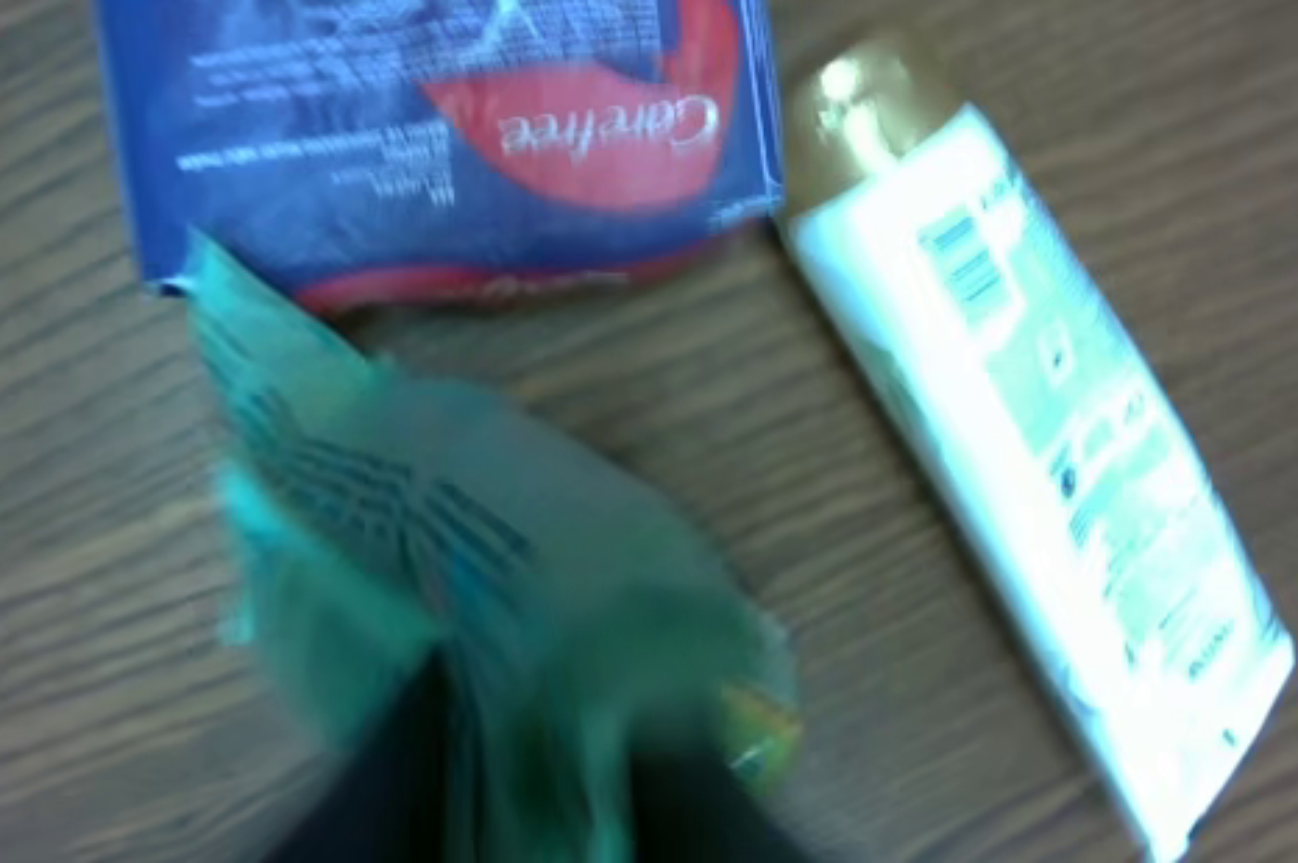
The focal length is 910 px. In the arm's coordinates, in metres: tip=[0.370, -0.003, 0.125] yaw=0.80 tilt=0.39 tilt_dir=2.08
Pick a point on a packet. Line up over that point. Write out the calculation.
Packet: pixel (441, 45)
Where the gripper would land: (474, 468)
Offset right in the image ≈ -0.009 m
Offset up in the image ≈ 0.086 m
Image right, in the arm's axes = (cos(yaw), sin(yaw)) = (cos(0.80), sin(0.80)) = (0.697, 0.717)
Image up, in the arm's axes = (-sin(yaw), cos(yaw)) = (-0.717, 0.697)
Move = offset right × image right + offset up × image up = -0.009 × (0.697, 0.717) + 0.086 × (-0.717, 0.697) = (-0.068, 0.053) m
Goal = tip + move = (0.370, -0.003) + (-0.068, 0.053) = (0.302, 0.050) m
Distance to move = √((-0.068)² + 0.053²) = 0.086 m
Lined up before the move (within 0.02 m)? 0.086 ≥ 0.02, so no
